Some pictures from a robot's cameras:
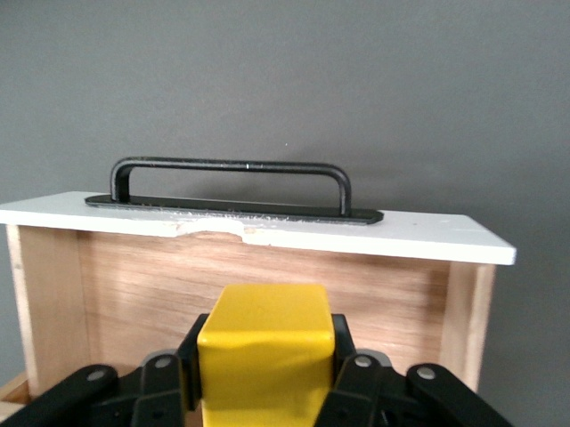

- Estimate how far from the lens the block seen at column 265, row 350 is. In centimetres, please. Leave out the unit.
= 12.0
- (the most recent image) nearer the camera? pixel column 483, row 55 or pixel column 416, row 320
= pixel column 416, row 320
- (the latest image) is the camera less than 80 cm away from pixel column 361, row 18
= Yes.
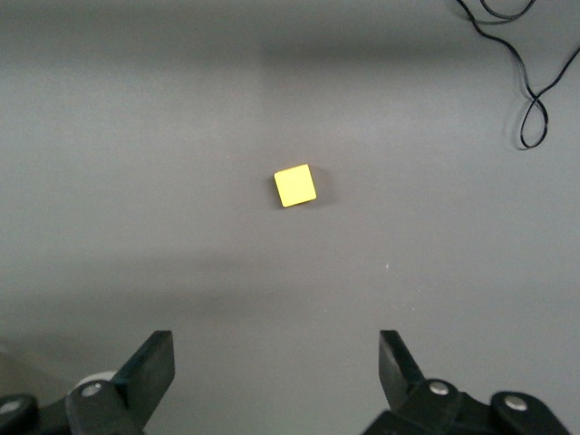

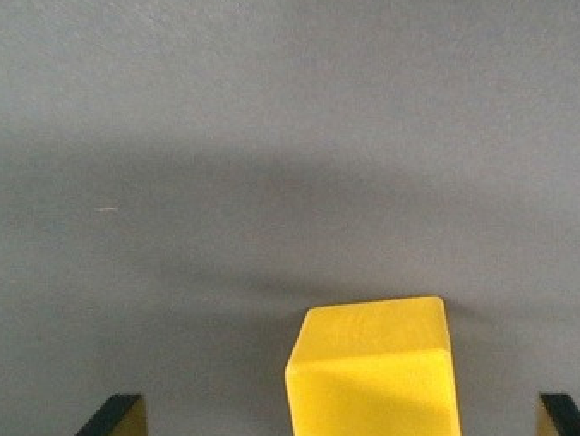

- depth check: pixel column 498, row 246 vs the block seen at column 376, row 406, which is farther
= pixel column 498, row 246
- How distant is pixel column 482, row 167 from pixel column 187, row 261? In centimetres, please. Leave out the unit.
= 11.2
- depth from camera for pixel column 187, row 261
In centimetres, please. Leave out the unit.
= 25.0
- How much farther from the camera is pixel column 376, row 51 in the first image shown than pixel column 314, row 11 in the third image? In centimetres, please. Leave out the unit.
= 9.9
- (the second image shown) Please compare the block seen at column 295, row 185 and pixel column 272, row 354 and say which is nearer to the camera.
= block seen at column 295, row 185
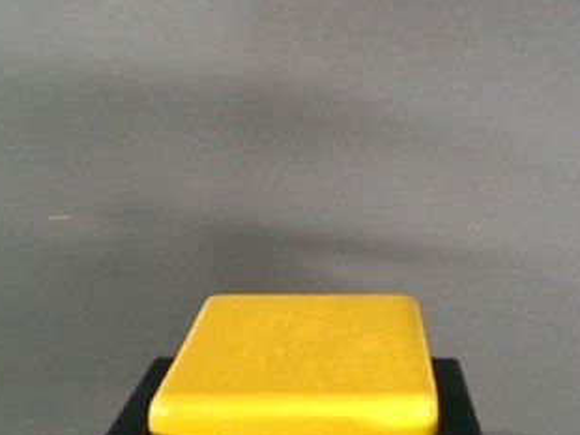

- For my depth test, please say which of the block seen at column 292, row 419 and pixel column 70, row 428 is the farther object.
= pixel column 70, row 428
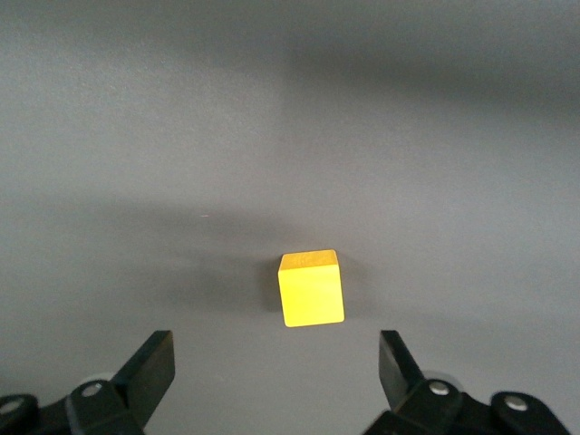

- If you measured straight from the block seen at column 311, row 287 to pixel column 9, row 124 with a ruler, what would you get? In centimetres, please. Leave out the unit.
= 31.5
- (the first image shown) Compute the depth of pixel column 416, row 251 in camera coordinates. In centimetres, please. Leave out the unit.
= 17.5
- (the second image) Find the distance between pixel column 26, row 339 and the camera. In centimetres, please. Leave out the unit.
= 62.0
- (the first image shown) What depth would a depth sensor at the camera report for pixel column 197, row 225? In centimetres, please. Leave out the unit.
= 20.5
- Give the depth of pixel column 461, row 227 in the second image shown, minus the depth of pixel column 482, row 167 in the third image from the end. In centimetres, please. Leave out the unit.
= 32.6
